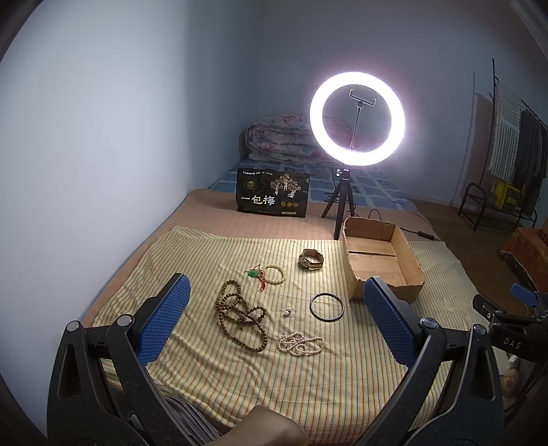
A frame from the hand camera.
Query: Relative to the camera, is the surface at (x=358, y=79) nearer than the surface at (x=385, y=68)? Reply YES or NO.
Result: YES
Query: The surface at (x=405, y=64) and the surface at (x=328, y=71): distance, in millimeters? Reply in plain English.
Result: I'd say 727 millimeters.
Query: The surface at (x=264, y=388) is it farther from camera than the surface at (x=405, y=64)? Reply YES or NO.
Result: NO
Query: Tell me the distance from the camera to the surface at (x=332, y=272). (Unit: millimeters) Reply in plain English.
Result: Somewhere near 463 millimeters.
